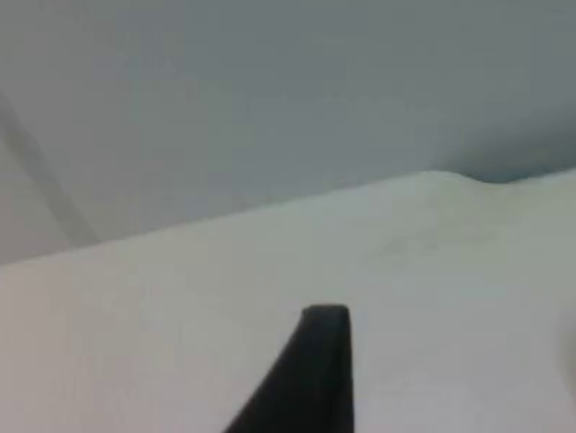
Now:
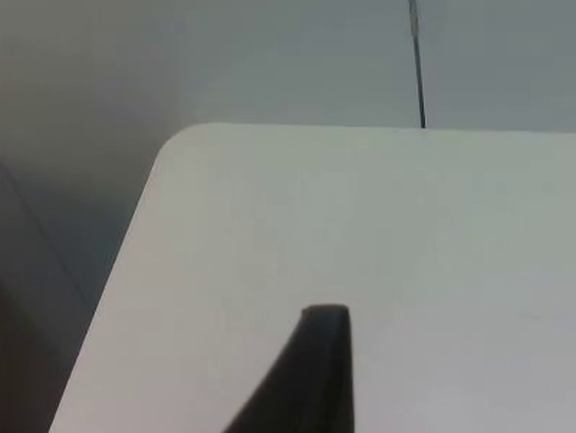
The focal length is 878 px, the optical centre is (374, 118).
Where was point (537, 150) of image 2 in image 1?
[183, 222]
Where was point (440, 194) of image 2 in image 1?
[81, 305]
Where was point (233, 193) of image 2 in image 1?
out of view
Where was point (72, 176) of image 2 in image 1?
out of view
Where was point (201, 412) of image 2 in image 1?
out of view
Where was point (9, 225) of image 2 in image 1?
out of view
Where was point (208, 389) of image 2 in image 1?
out of view
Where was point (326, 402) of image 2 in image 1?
on the gripper
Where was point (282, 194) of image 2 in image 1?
out of view
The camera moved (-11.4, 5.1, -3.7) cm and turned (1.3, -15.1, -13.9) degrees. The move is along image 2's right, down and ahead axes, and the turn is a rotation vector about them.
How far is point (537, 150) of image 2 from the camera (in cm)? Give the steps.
Same point in image 1: (183, 222)
Lens distortion: small
Corrected for the turn = (183, 222) rotated by (-1.3, 15.1, 13.9) degrees = (394, 219)
Disparity in x = 394 - 537 = -143 px
Pixels from centre = 394 - 374 = 20 px
Depth = (focal length · move right - pixels from centre · move ahead) / disparity = (878 · (-11.4) - 20 · (-3.7)) / (-143) = (-10009.2 - (-74)) / (-143) = -9935.2 / (-143) = 69.5 cm
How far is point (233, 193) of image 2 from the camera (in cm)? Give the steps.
Same point in image 1: out of view, so can't triangulate
Depth by eye ≈ 69.6 cm
